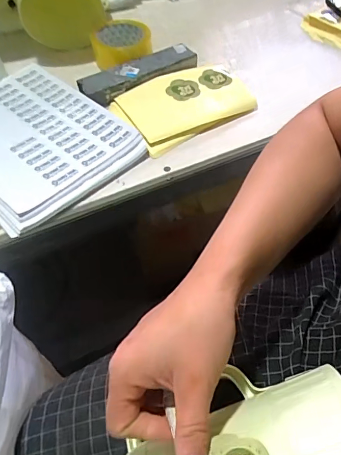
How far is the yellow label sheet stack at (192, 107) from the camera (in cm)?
63.2
